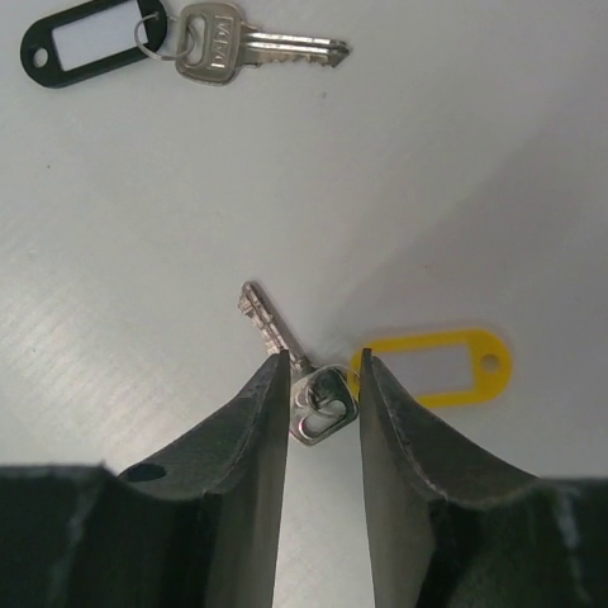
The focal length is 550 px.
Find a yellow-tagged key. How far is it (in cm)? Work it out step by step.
Pixel: (449, 366)
Endpoints: (436, 332), (444, 405)
Apparent size = √((444 - 436)² + (405 - 332)²) = 73 px
Actual size ≈ 2.3 cm
Depth = focal length × actual size / apparent size = 550 × 2.3 / 73 = 17.3 cm
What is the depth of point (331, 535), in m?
0.171
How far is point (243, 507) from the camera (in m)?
0.066
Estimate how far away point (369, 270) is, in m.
0.169
